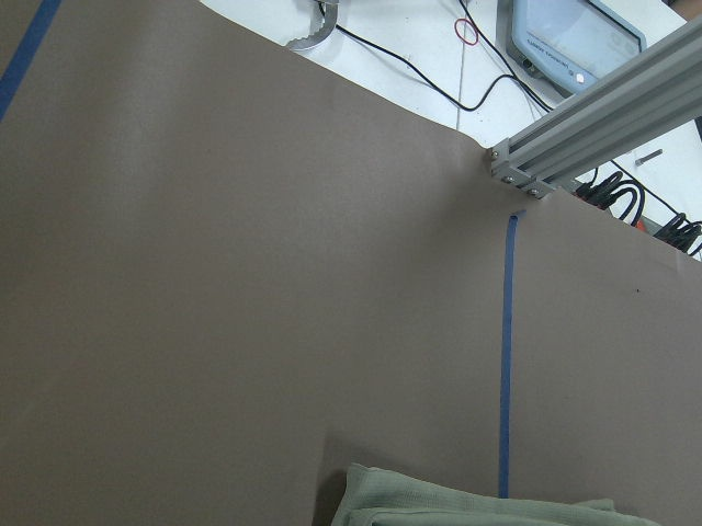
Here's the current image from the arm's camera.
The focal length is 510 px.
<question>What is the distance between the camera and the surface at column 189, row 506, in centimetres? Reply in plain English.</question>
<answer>28.6 cm, roughly.</answer>
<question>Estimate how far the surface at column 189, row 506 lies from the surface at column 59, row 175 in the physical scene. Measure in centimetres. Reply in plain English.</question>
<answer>About 20.6 cm apart.</answer>
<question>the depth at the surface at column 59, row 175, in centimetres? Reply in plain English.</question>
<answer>That's 30.2 cm.</answer>
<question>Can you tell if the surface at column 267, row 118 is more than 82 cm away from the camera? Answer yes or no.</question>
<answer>no</answer>
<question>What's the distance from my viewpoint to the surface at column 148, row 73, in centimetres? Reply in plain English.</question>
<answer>34.7 cm or so.</answer>
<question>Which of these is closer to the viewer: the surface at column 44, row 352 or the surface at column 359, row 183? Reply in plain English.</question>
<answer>I'd say the surface at column 44, row 352.</answer>
